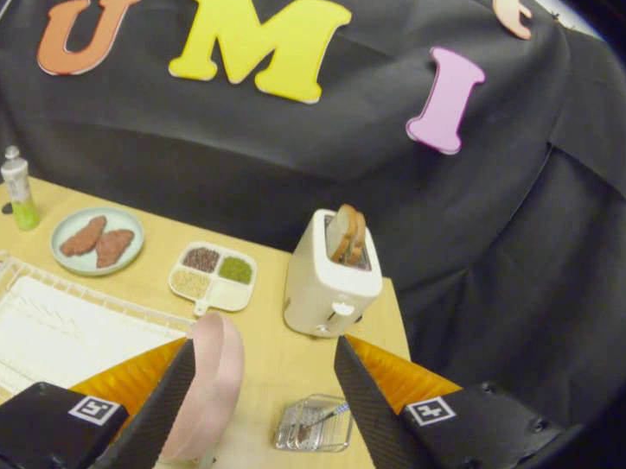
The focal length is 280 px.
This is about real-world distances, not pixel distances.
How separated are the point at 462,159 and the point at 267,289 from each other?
24.00 inches

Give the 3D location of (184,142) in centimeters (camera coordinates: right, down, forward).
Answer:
(-28.5, -24.3, 55.4)

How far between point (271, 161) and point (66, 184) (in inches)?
24.03

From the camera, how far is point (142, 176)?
58.7 cm

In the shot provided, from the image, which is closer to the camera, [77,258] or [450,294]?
[77,258]

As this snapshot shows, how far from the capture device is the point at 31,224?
36.2 centimetres

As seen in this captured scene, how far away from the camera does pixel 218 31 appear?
40.2cm

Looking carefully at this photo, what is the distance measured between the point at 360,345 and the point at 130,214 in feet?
1.938

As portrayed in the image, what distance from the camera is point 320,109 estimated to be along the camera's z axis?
54.6 cm

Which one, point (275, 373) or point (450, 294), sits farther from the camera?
point (450, 294)

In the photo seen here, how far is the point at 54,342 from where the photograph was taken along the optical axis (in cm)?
25.3

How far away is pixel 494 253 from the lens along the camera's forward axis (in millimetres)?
780

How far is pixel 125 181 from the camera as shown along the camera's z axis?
58.6 cm

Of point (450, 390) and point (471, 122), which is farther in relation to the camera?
point (471, 122)

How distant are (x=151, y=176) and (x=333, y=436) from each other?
74.7cm

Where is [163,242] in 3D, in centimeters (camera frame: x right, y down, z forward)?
(-31.9, 1.9, 54.0)

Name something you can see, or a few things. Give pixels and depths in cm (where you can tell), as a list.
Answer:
- pink round plate (213, 388)
- white wire dish rack (54, 327)
- small clear wire basket (315, 424)
- white toaster (328, 280): 41.0 cm

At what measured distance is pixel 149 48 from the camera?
1.281ft
